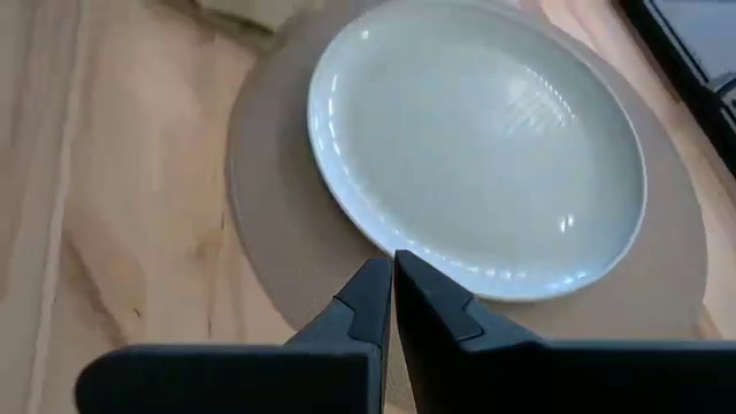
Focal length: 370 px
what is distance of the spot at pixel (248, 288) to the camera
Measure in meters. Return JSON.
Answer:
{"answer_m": 0.220}
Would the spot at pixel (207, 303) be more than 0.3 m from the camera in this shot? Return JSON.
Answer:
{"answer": false}
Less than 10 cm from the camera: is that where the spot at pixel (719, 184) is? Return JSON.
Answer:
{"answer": false}
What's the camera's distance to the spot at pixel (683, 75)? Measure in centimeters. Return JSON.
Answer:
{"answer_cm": 36.4}
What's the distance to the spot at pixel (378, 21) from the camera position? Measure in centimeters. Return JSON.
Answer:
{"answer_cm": 31.2}
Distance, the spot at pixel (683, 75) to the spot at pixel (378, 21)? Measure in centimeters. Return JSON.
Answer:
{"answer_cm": 30.6}
